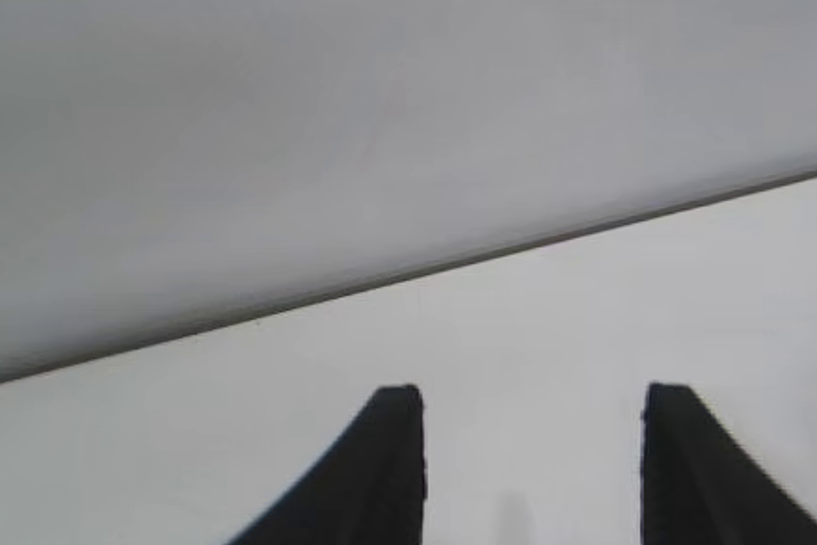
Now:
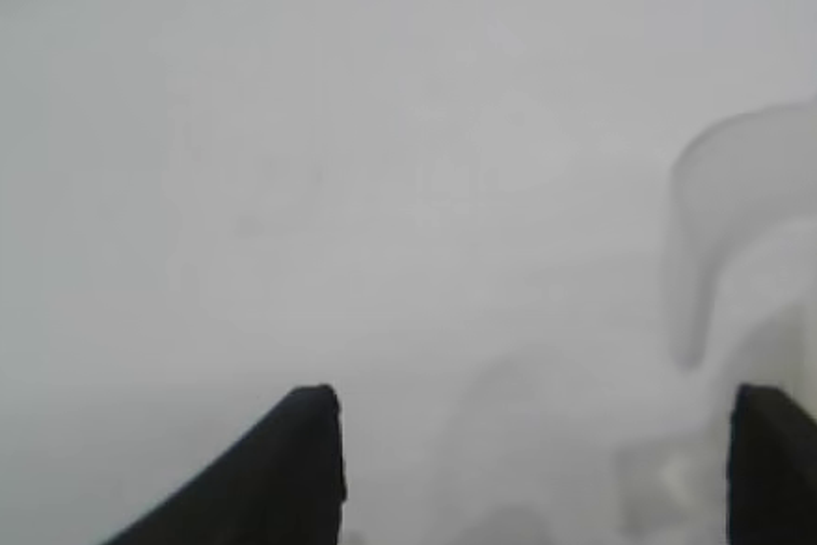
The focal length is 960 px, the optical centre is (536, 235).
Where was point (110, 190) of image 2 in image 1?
out of view
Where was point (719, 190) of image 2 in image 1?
out of view
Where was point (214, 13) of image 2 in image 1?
out of view
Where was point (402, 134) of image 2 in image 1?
out of view
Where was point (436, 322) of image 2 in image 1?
out of view
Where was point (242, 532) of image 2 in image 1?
on the gripper
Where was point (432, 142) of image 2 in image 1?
out of view
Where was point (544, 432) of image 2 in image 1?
out of view
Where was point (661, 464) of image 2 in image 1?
out of view
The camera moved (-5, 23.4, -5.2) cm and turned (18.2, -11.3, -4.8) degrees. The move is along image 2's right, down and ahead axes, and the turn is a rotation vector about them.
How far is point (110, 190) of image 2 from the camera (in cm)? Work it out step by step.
Same point in image 1: out of view, so can't triangulate
Estimated depth ≈ 24.9 cm
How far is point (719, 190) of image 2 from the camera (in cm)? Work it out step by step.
Same point in image 1: out of view, so can't triangulate
Estimated depth ≈ 22.8 cm
